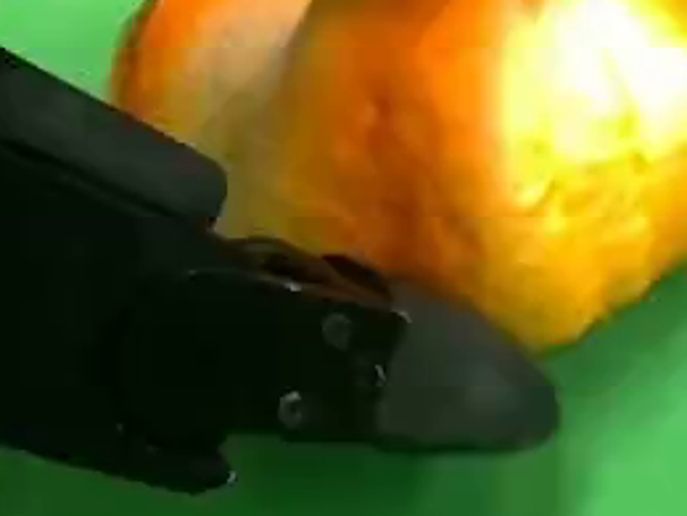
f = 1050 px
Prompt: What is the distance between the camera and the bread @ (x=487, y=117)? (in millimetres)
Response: I'd estimate 115 millimeters.

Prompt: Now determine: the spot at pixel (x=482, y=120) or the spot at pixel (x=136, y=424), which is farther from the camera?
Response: Farther: the spot at pixel (x=482, y=120)

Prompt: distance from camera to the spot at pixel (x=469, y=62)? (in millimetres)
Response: About 116 millimeters.

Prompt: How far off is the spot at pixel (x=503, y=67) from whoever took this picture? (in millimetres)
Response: That's 117 millimeters.

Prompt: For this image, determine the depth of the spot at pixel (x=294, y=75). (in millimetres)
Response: Close to 127 millimeters.

